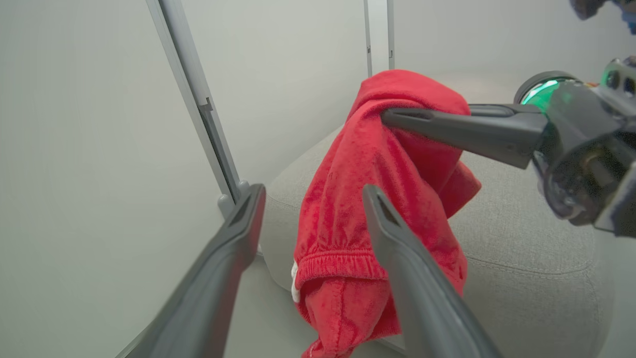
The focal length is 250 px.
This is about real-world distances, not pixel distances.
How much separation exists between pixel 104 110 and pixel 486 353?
0.62 m

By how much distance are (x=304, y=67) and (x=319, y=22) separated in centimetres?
20.8

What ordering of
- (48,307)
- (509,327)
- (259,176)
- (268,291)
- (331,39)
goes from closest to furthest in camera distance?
1. (509,327)
2. (48,307)
3. (268,291)
4. (259,176)
5. (331,39)

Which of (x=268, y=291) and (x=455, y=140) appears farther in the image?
(x=268, y=291)

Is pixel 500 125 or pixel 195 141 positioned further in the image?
pixel 195 141

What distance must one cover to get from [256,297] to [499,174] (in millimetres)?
642

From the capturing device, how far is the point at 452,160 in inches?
6.14

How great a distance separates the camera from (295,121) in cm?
94.9

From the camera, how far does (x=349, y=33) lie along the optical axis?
117.9 centimetres

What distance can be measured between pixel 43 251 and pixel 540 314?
727 millimetres

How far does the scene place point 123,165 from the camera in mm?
501

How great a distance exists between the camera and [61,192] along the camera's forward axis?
1.396 feet

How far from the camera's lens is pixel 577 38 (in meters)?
0.91

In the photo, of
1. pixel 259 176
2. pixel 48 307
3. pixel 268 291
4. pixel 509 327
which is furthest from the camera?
pixel 259 176

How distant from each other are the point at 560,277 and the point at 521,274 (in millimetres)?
38

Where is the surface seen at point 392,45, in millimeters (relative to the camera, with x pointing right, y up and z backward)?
(397, 706, -1304)

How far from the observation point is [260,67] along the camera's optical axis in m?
0.76

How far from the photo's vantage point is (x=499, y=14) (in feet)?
3.27

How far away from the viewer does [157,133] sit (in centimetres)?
54.8

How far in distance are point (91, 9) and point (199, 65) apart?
21.8 centimetres

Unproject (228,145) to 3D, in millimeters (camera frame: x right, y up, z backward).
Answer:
(-252, 94, -713)

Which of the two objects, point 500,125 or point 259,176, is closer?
point 500,125

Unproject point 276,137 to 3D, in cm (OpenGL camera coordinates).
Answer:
(-14.3, 14.6, -87.3)
